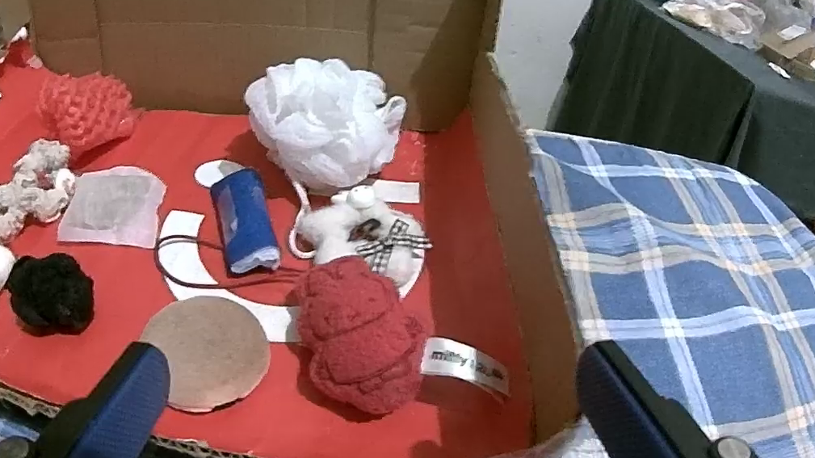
**Could you tell me how far apart the black scrunchie @ (52, 298) and the red plush @ (358, 330) really are?
A) 13 cm
B) 58 cm
C) 27 cm**
A)

**how wide the red plush @ (358, 330) is?
A) 16 cm
B) 8 cm
C) 4 cm
D) 2 cm**
C)

**I need to know which of the black scrunchie @ (52, 298) and the box @ (191, 14) is farther from the camera.
A) the black scrunchie
B) the box**
B)

